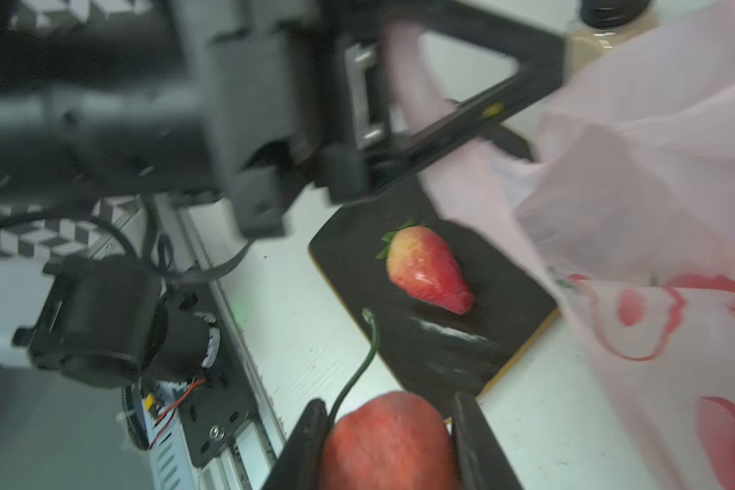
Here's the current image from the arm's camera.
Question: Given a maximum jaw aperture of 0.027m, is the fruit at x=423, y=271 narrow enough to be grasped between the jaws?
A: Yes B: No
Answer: B

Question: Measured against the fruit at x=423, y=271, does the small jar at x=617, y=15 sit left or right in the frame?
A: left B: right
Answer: B

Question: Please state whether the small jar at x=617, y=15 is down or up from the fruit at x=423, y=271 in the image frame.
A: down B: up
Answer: B

